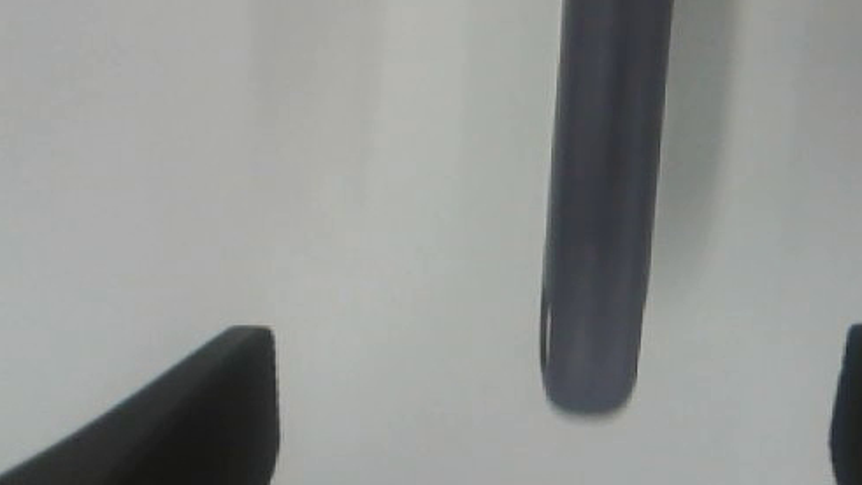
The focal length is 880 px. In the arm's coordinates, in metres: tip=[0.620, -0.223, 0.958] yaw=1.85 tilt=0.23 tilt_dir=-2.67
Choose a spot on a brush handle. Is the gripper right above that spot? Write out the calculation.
Brush handle: pixel (610, 120)
Where the gripper would land: (566, 232)
Offset right in the image ≈ 0.010 m
Offset up in the image ≈ 0.027 m
Image right, in the arm's axes = (cos(yaw), sin(yaw)) = (cos(1.85), sin(1.85)) = (-0.276, 0.961)
Image up, in the arm's axes = (-sin(yaw), cos(yaw)) = (-0.961, -0.276)
Move = offset right × image right + offset up × image up = 0.010 × (-0.276, 0.961) + 0.027 × (-0.961, -0.276) = (-0.029, 0.002) m
Target = tip + move = (0.620, -0.223) + (-0.029, 0.002) = (0.591, -0.221) m
Distance to move = √((-0.029)² + 0.002²) = 0.029 m
Lined up (within 0.02 m)? 0.029 ≥ 0.02, so no
